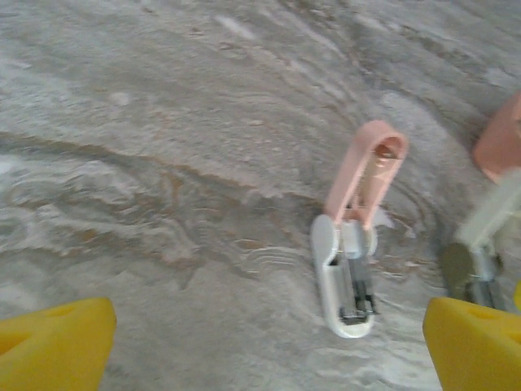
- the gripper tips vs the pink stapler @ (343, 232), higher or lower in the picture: Lower
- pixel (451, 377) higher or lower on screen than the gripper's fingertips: Lower
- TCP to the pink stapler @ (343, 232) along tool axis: 8.2 centimetres
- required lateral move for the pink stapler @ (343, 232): Right
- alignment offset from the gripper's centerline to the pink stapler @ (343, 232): Right: 4.1 centimetres, down: 2.3 centimetres
